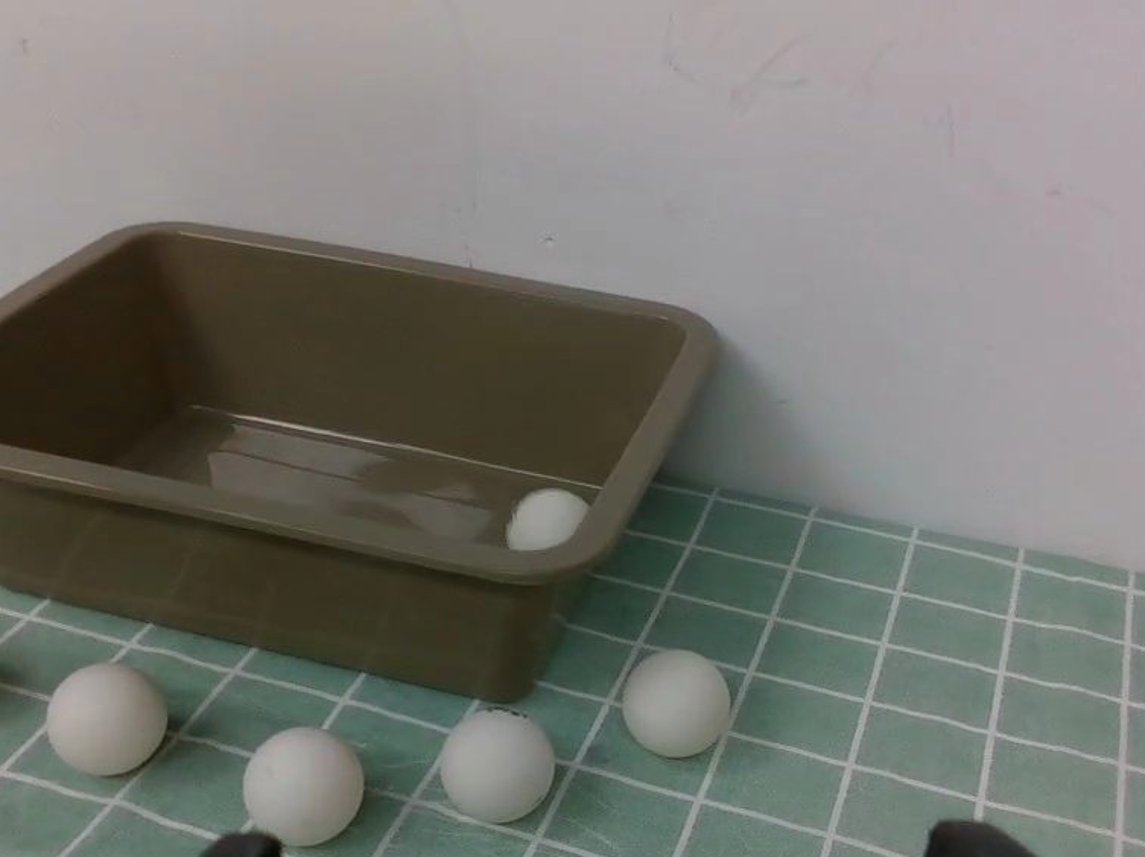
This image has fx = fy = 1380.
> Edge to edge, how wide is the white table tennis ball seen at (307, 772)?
39 millimeters
